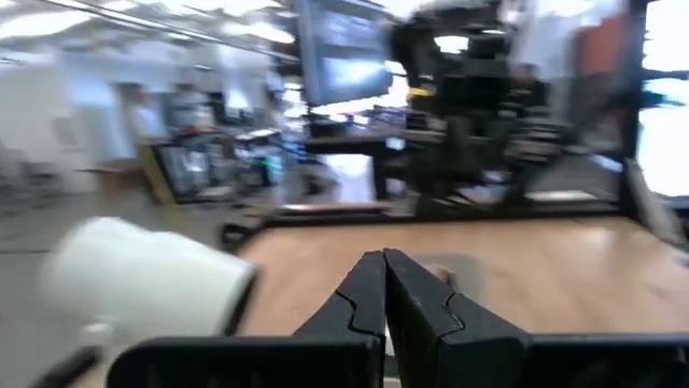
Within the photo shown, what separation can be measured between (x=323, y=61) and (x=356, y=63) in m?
0.236

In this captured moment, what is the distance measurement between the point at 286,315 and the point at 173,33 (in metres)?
5.381

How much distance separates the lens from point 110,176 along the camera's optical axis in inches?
195.49

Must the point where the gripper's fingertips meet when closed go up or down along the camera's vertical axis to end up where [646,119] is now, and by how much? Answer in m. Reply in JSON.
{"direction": "up", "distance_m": 0.153}

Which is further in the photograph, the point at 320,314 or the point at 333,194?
the point at 333,194

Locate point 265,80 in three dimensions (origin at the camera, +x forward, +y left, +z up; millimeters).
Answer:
(5075, 1192, 1716)

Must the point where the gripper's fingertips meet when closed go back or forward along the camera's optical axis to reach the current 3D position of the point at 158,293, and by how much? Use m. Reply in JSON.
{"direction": "forward", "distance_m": 0.168}

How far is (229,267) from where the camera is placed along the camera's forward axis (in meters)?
0.310

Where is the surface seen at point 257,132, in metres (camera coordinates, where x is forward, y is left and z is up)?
(4.881, 1.249, 0.924)

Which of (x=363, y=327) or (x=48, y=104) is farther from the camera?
(x=48, y=104)

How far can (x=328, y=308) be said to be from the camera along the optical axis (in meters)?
0.068

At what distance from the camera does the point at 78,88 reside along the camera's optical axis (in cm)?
466.9

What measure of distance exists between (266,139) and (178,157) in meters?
1.180

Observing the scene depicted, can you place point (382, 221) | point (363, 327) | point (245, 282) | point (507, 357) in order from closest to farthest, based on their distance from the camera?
1. point (507, 357)
2. point (363, 327)
3. point (245, 282)
4. point (382, 221)

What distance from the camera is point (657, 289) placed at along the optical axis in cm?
42.5

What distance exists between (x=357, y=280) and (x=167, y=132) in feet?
16.904

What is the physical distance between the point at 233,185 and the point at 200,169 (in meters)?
0.475

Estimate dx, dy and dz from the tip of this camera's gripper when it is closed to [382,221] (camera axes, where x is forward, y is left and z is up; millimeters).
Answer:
(650, -67, -32)

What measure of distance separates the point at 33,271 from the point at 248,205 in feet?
6.723

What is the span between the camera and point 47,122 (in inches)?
184.73

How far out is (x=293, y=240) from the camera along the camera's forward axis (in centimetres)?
72.7

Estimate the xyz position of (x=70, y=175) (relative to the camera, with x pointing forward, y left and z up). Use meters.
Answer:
(4.859, 3.894, 0.324)

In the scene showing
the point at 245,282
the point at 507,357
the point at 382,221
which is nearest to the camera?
the point at 507,357

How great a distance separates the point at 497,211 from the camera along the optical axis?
2.321 feet

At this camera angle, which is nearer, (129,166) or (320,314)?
(320,314)

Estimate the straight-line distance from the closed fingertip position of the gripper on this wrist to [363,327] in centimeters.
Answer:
4.9

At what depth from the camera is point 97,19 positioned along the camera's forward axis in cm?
455.5
